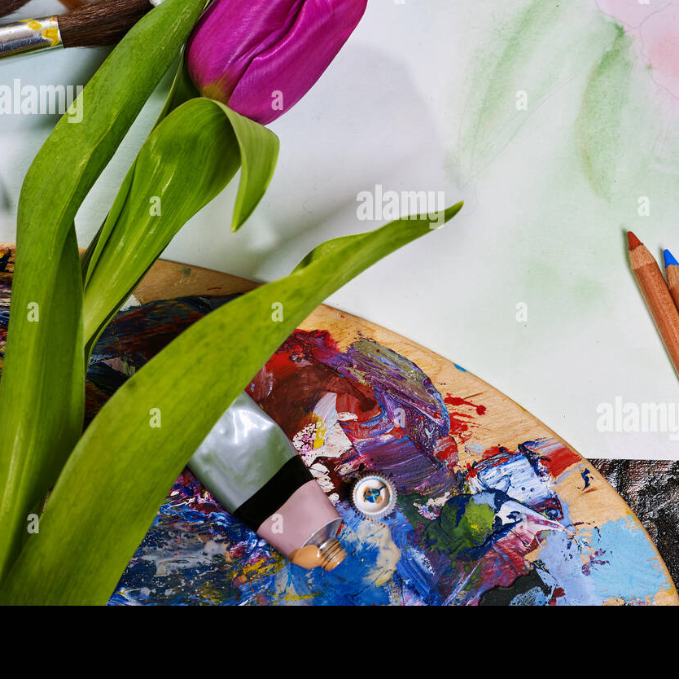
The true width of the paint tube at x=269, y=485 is 22 mm.
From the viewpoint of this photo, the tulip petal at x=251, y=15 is 251 mm away.
